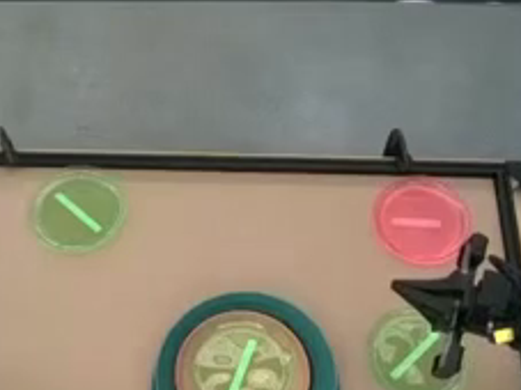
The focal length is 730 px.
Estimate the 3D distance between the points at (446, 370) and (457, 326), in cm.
6.1
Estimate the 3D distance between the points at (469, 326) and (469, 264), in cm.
8.3
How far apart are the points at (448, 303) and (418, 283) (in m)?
0.05
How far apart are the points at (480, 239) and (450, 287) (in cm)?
7.4
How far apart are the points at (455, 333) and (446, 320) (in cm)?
2.4
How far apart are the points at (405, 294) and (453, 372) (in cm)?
11.3
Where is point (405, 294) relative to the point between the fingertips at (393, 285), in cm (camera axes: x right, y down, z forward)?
1.2, 1.1, -0.7
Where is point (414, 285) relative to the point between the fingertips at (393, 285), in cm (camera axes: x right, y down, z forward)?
2.3, 0.0, -0.9
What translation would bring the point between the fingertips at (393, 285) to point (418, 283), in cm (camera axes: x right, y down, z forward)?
2.9, -0.3, -0.9
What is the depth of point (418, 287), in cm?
89.6
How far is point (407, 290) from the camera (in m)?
0.90
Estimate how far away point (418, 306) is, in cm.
90.7
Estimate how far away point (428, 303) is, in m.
0.89
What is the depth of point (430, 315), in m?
0.91
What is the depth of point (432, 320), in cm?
91.1
